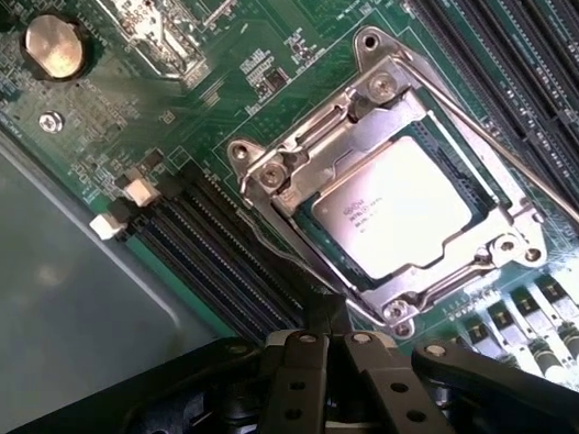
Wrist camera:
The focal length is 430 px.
If you stood facing the lens, would the socket be on your right compared to the round coin battery located at [52, 46]?
No
If the aim is to nudge the socket so it ends up nearer the round coin battery located at [52, 46], should the gripper contact the socket on its right or left side from the camera's perspective?
Right
Would turning the camera left swing it away from or toward the chip located at [396, 208]?
Away from
If this photo were rotated 180 degrees, would the chip located at [396, 208] end up left of centre?
Yes
